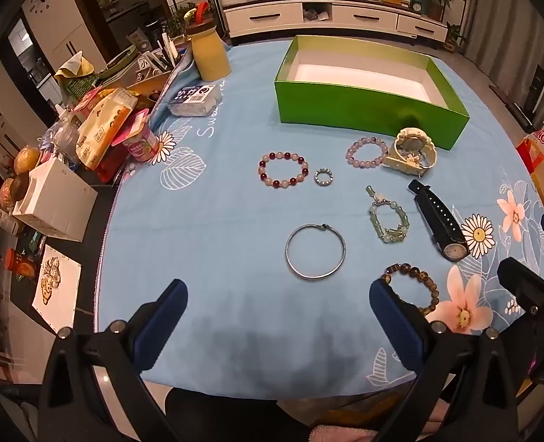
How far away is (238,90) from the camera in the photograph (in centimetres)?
35.7

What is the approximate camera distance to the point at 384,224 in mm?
220

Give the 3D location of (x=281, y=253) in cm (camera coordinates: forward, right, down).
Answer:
(22.4, 1.0, 3.3)

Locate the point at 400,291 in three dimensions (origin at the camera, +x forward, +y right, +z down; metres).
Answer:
(0.188, 0.129, 0.072)

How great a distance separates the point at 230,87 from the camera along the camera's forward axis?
1.203ft

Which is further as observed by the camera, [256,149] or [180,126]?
[180,126]

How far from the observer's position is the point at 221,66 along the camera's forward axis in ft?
1.213

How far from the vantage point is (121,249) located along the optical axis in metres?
0.251

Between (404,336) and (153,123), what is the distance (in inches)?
17.03

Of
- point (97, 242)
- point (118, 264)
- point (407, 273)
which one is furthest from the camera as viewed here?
point (97, 242)

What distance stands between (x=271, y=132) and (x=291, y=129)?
0.095 ft

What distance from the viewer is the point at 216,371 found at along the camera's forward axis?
0.590ft

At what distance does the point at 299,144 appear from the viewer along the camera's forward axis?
281 mm

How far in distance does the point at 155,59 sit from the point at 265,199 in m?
0.426

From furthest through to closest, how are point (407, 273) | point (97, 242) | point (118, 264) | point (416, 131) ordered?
point (97, 242), point (118, 264), point (416, 131), point (407, 273)

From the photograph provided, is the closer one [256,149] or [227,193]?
[227,193]

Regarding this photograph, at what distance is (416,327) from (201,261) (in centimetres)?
21.3

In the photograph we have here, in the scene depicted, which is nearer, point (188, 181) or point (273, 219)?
point (273, 219)

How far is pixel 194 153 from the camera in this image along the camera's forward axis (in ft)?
0.983

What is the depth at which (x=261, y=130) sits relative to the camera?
0.988 feet

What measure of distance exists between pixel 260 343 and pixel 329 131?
0.277 m

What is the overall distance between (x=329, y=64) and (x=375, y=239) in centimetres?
36.6

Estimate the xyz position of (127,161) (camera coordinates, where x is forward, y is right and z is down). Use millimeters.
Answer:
(317, -254, -103)
